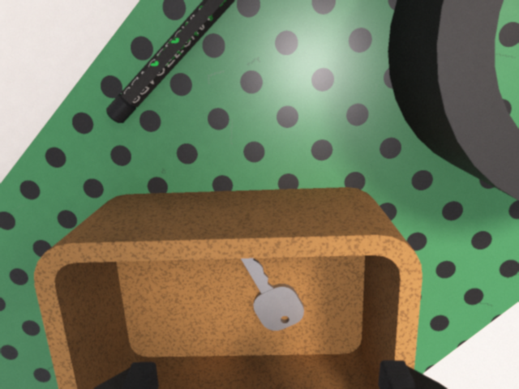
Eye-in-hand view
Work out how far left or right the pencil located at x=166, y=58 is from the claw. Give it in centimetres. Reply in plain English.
The left/right gap between the gripper fingers and the pencil located at x=166, y=58 measures 3.7 centimetres to the left.

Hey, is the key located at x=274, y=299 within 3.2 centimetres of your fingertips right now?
no

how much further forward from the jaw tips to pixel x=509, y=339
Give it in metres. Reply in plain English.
Looking down the gripper's axis, the fingertips are behind pixel x=509, y=339 by 0.077 metres.

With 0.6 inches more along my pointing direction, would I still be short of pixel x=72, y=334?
yes

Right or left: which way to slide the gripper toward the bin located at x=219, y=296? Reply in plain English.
For alignment with the bin located at x=219, y=296, the direction of travel is left.

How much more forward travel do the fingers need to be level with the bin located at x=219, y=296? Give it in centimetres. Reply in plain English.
The gripper's remaining advance to be level with the bin located at x=219, y=296 is 7.6 centimetres.

